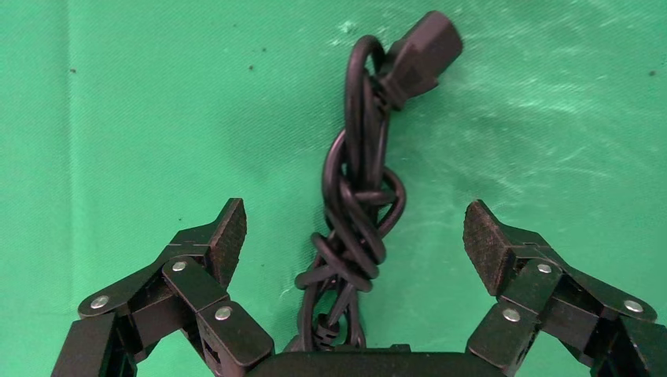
Prompt: More than 0.06 m wide: is that true of the plug at x=425, y=51?
A: Yes B: No
Response: B

Prompt: The length of the plug at x=425, y=51 is what?
A: 0.134 m B: 0.039 m C: 0.021 m D: 0.072 m
Response: B

